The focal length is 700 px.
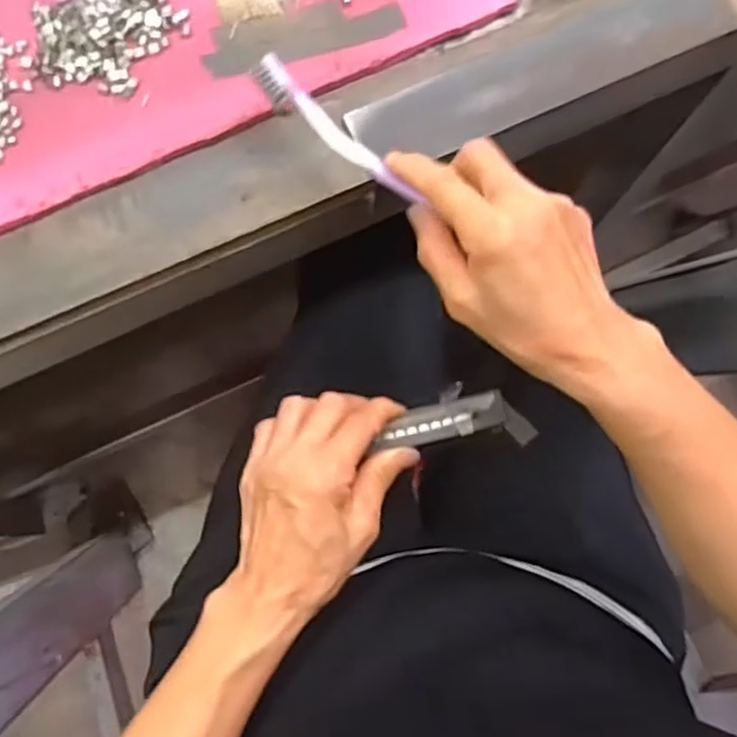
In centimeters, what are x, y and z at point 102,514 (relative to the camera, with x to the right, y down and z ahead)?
(-39.9, 21.7, 101.8)

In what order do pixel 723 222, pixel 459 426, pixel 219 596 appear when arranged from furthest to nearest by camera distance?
pixel 723 222, pixel 459 426, pixel 219 596

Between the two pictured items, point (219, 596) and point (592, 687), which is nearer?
point (592, 687)

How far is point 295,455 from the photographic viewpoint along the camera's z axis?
14.95 inches

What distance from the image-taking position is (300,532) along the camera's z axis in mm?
363

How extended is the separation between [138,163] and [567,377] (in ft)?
0.884

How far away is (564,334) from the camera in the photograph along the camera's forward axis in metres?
0.322

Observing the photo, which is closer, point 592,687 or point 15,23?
point 592,687

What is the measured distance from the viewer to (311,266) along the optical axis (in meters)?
0.614

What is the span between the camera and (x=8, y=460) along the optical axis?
105.0 cm

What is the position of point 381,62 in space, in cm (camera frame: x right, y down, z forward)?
(0.6, -18.6, 42.5)

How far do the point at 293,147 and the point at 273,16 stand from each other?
8.5 cm

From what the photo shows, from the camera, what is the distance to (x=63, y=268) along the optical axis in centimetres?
39.5

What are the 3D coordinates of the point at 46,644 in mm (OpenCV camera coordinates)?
(-358, 305, 754)

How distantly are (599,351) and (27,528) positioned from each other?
0.931m

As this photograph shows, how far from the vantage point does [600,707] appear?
313 millimetres

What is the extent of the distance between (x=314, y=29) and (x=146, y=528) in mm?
810

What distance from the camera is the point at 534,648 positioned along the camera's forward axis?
0.386 meters

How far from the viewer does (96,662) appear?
847 millimetres

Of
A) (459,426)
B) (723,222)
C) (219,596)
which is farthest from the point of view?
(723,222)

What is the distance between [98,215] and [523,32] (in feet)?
0.926

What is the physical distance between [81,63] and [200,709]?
366 mm
